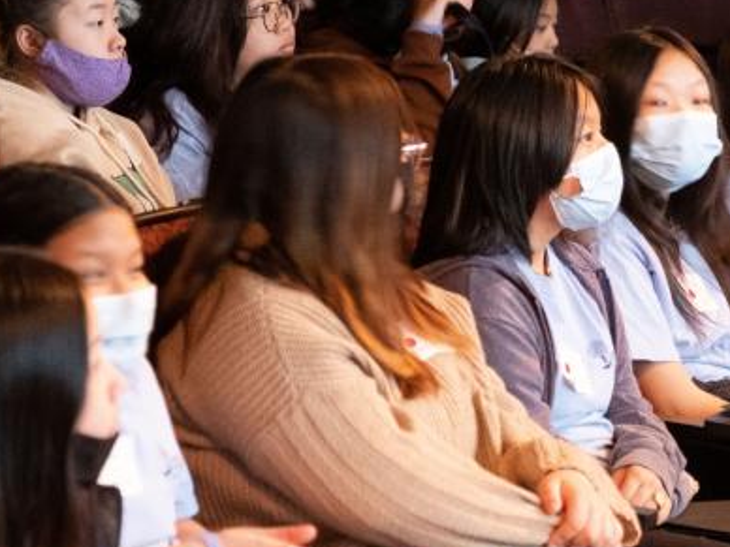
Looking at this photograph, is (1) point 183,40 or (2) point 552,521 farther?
(1) point 183,40

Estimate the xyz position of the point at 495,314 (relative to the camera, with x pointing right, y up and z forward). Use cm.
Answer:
(16, -5, 500)

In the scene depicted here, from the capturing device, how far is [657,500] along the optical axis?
496 centimetres

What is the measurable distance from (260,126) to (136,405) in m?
0.44

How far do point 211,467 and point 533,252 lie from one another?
969 mm

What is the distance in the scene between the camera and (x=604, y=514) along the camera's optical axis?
14.7 ft

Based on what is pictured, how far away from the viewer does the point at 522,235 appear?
5.10 meters

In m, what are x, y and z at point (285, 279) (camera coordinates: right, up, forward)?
(-0.08, -0.01, 4.31)

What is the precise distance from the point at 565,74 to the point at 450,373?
64 centimetres

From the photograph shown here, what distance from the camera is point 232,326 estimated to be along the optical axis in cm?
424

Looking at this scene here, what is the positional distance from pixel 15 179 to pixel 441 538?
67cm

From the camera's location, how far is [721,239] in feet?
19.9

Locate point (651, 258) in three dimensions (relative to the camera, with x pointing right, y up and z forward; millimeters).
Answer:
(399, 21, 5704)

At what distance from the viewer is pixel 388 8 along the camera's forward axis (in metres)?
7.10

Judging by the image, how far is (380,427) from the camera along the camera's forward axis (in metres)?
4.19

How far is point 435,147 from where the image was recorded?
526 centimetres

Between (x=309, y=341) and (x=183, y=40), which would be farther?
(x=183, y=40)

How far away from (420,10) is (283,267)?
9.20 ft

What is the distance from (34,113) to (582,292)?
771 mm

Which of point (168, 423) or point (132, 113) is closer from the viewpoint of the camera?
point (168, 423)

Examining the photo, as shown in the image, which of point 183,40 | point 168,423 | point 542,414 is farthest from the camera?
point 183,40

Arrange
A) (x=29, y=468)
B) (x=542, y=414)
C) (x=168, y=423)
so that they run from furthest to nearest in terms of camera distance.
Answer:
(x=542, y=414), (x=168, y=423), (x=29, y=468)

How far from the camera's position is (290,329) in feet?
13.8
